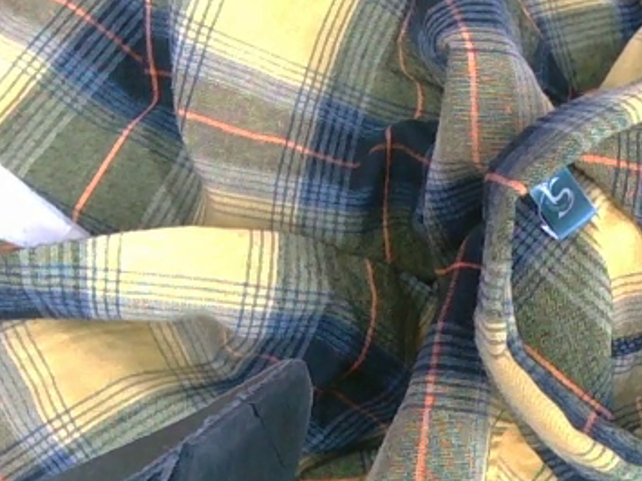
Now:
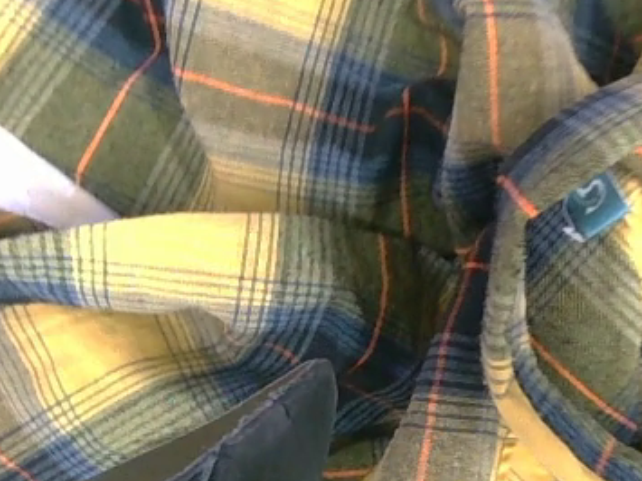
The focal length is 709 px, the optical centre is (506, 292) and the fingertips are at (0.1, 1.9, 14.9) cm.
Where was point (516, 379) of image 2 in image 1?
[509, 348]
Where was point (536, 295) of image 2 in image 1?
[517, 292]
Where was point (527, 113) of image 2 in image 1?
[503, 133]
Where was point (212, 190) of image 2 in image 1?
[208, 220]
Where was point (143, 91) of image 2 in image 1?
[141, 136]
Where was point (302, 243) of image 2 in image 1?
[300, 257]
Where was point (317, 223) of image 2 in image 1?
[311, 242]
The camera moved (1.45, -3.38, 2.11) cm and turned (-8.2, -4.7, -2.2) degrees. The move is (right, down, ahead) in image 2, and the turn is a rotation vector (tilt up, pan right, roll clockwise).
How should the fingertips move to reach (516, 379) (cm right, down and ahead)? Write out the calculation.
Match in image 1: (509, 348)
Lens distortion: small
Without the rotation = (509, 348) rotated by (8.2, 4.7, 2.2) degrees = (567, 248)
Parallax in y = 248 − 379 = -131 px
Pixels from centre = 248 − 292 = -44 px
Depth = (focal length × move down − pixels from centre × move ahead) ÷ parallax = (709 × (-3.38) − (-44) × 2.11) ÷ (-131) = (-2396.42 − (-92.84)) ÷ (-131) = -2303.58 ÷ (-131) = 17.6 cm
Right of the camera = (x − centre x) × depth ÷ focal length = (516 − 506) × 17.6 ÷ 709 = 0.2 cm
Down from the camera = (y − centre y) × depth ÷ focal length = (379 − 292) × 17.6 ÷ 709 = 2.2 cm
Offset = (right, down, depth) − fingertips = (0.2, 2.2, 17.6) − (0.1, 1.9, 14.9) = (0.1, 0.3, 2.7) cm
Is that point where the fingertips would close? no
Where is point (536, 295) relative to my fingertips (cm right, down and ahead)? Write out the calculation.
Match in image 1: (517, 292)
Lens distortion: small
Without the rotation = (517, 292) rotated by (8.2, 4.7, 2.2) degrees = (578, 191)
Parallax in y = 191 − 295 = -104 px
Pixels from centre = 191 − 292 = -101 px
Depth = (focal length × move down − pixels from centre × move ahead) ÷ parallax = (709 × (-3.38) − (-101) × 2.11) ÷ (-104) = (-2396.42 − (-213.11)) ÷ (-104) = -2183.31 ÷ (-104) = 21.0 cm
Right of the camera = (x − centre x) × depth ÷ focal length = (536 − 506) × 21.0 ÷ 709 = 0.9 cm
Down from the camera = (y − centre y) × depth ÷ focal length = (295 − 292) × 21.0 ÷ 709 = 0.1 cm
Offset = (right, down, depth) − fingertips = (0.9, 0.1, 21.0) − (0.1, 1.9, 14.9) = (0.8, -1.8, 6.1) cm
Is that point where the fingertips would close? no
